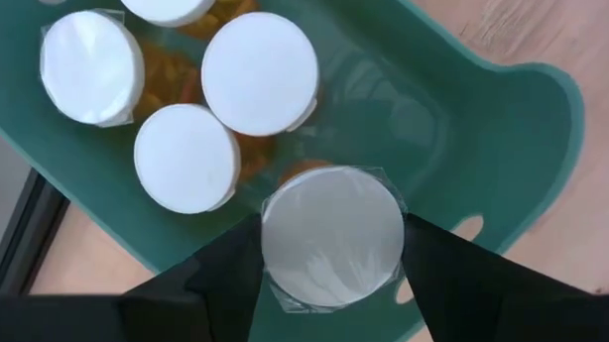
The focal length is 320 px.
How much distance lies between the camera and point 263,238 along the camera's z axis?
0.10 m

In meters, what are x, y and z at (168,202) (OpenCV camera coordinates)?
(-0.055, 0.013, 0.130)

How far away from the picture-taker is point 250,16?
0.12 m

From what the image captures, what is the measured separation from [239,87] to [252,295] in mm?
72

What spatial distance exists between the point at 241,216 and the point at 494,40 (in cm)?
16.5

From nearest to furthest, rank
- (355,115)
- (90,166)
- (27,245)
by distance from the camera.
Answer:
(90,166)
(355,115)
(27,245)

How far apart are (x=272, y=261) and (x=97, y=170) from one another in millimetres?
97

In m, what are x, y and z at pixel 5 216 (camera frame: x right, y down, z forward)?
(-0.211, 0.032, 0.224)

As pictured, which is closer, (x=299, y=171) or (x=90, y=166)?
(x=90, y=166)

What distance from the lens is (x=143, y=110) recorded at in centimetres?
15.3

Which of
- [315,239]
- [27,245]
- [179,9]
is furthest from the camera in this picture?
[27,245]

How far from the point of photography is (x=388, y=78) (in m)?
0.17

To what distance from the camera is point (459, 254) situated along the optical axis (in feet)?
0.24

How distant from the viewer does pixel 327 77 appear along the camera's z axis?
18.0cm

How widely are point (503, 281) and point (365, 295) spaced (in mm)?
43

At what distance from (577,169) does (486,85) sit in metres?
0.09

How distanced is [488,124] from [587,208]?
8.4cm

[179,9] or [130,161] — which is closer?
[179,9]

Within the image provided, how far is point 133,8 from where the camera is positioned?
12.2 centimetres

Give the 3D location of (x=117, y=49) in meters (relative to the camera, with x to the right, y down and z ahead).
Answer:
(-0.074, -0.048, 0.125)

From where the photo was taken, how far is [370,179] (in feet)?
0.31

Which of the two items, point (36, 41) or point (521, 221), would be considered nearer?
point (521, 221)

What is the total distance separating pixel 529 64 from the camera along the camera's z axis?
10.4 cm
